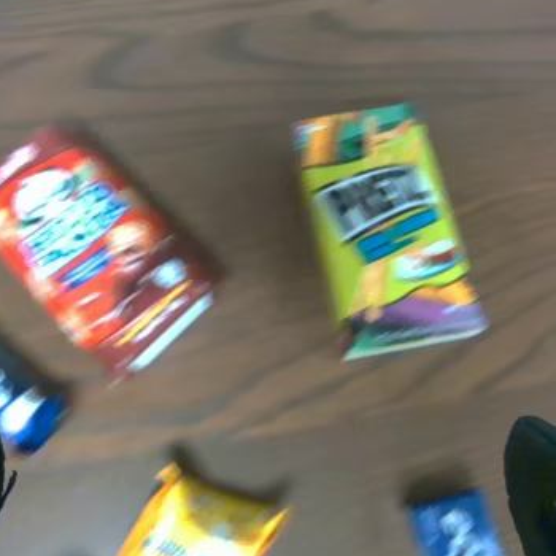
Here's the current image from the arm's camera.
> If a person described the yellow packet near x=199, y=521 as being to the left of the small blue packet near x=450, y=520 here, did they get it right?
yes
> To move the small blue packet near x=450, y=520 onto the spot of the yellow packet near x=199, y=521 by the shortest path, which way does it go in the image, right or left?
left
